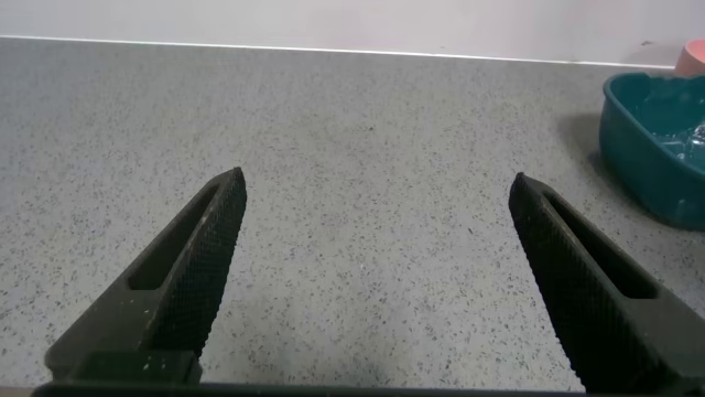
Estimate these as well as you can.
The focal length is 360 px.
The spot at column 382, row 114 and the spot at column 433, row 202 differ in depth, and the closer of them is the spot at column 433, row 202.
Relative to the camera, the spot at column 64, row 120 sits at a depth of 46.6 cm.
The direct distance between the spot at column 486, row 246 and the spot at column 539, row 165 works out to 15.7 cm.
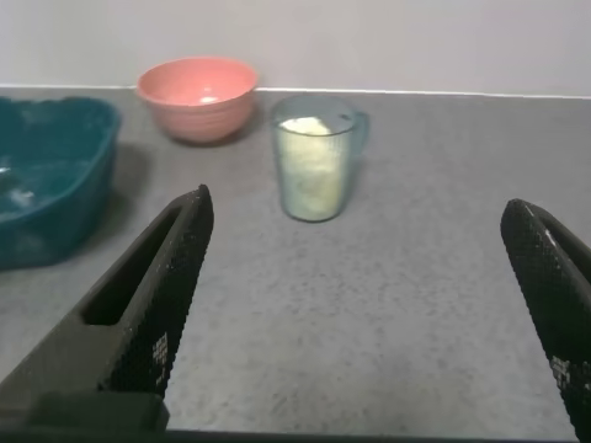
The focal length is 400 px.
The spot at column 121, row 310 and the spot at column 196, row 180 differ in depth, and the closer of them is the spot at column 121, row 310.
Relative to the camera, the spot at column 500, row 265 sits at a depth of 37.3 cm.
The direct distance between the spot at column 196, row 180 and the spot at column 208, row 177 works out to 1.4 cm.
